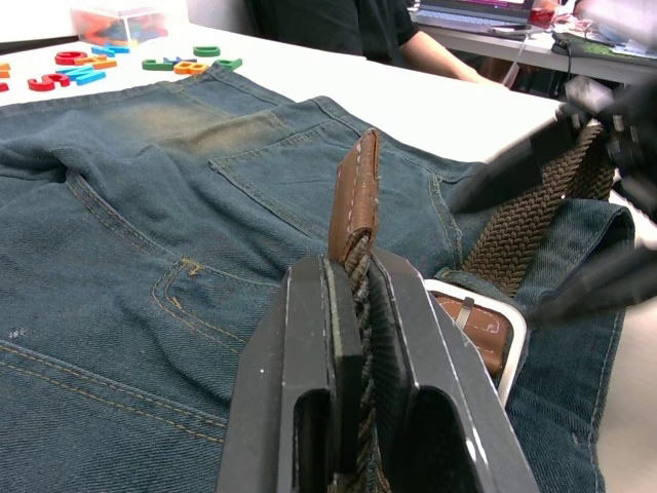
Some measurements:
Q: Which of the spot at pixel (567, 437) and the spot at pixel (529, 43) is at the greater distance from the camera?
A. the spot at pixel (529, 43)
B. the spot at pixel (567, 437)
A: A
Q: I'm checking: the spot at pixel (194, 180) further than 660 mm from the camera?
A. No
B. Yes
A: A
Q: the depth at the spot at pixel (125, 192)?
A. 574 mm
B. 262 mm
C. 1258 mm
D. 119 mm
A: B
Q: From the camera, how far is the spot at pixel (229, 118)?
A. 1278 mm
B. 869 mm
C. 591 mm
D. 402 mm
A: D
